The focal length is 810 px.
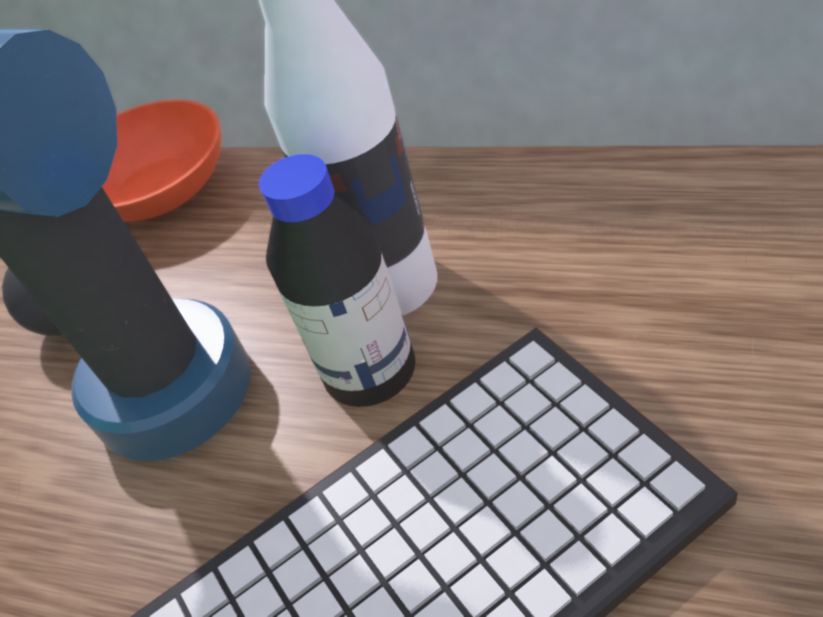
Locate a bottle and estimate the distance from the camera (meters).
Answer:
[335, 284], 0.364 meters

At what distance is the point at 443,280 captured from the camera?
0.48 m

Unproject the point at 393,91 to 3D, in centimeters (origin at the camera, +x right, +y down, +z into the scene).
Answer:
(-1.6, -19.0, 71.1)

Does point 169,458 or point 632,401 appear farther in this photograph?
point 169,458

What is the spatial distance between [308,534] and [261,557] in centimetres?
2.4

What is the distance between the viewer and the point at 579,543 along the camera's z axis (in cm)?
34.0

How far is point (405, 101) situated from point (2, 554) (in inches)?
18.76

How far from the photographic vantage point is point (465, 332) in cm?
45.2

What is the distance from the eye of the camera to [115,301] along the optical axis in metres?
0.38

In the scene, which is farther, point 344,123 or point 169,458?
point 169,458

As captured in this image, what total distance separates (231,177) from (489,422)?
0.31 m

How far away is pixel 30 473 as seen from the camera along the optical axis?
448 mm

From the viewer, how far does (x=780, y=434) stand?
1.222 feet

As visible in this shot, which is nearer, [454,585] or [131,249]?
[454,585]

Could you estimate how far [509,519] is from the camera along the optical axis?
1.159 feet

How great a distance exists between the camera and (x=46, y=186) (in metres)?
0.31

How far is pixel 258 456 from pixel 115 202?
27.0 centimetres

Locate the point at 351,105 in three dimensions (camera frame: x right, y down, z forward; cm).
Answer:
(-2.7, -9.2, 36.9)
